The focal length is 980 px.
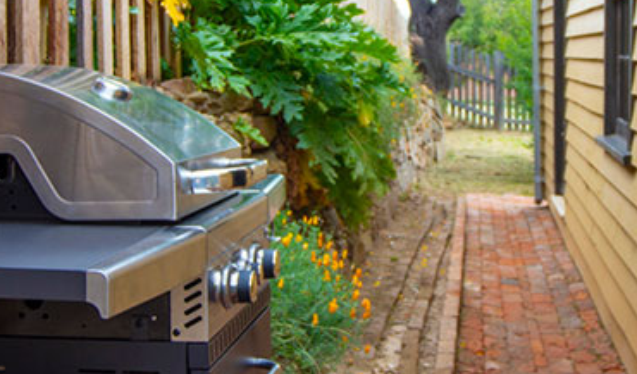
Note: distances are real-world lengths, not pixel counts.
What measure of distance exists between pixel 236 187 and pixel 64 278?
26.7 inches

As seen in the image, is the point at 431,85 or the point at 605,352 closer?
the point at 605,352

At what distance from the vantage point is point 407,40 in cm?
1680

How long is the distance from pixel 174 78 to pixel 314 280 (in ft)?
4.27

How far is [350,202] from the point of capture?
6128mm

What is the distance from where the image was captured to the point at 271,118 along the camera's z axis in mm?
5731

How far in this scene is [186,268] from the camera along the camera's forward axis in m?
1.79

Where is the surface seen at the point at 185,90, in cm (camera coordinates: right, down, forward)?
(-66, -48, 489)

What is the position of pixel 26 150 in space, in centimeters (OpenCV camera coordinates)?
(-57, -7, 194)

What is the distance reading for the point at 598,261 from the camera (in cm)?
650

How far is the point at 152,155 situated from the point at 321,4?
12.8 ft

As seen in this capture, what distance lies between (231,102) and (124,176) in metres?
3.39

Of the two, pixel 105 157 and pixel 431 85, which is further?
pixel 431 85

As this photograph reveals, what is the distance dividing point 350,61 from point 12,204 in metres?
3.78

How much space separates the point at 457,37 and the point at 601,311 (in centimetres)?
2387

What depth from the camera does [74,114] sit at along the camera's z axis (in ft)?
6.26

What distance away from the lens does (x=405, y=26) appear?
1666cm

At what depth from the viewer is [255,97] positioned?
5481 millimetres

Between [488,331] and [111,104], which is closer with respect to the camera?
[111,104]

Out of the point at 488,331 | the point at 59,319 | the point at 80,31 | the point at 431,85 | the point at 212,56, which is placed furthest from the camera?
the point at 431,85

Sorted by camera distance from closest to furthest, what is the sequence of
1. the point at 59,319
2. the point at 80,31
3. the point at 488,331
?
the point at 59,319 → the point at 80,31 → the point at 488,331

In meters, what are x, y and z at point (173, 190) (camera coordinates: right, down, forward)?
(-0.28, 0.01, 1.89)

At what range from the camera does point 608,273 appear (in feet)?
19.8
